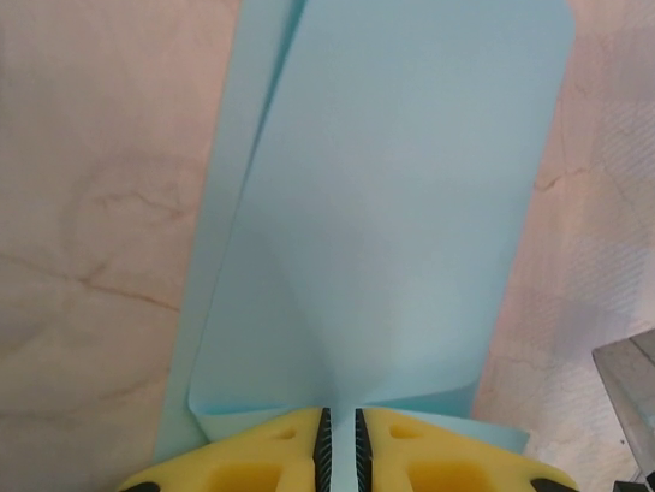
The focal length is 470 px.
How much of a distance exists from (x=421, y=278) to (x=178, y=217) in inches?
2.13

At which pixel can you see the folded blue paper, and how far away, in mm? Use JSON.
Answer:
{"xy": [381, 203], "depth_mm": 88}

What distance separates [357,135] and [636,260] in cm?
23.2

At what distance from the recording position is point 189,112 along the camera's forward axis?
63mm

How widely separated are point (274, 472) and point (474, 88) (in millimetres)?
82

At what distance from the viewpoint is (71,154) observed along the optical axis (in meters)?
0.055

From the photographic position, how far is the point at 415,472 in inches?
2.66

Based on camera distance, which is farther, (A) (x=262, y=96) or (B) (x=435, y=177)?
(B) (x=435, y=177)

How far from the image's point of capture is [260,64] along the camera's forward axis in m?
0.069

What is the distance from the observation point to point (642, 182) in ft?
0.730

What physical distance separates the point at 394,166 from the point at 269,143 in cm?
2.7

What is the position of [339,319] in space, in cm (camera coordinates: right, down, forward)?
(0.2, 1.4, 8.8)

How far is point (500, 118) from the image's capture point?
0.106 m

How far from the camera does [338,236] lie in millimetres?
83

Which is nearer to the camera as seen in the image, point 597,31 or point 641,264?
point 597,31

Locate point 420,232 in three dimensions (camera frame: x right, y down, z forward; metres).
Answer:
(0.019, -0.003, 0.096)

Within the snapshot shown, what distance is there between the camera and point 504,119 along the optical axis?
10.8 cm

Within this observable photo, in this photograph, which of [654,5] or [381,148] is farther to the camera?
[654,5]
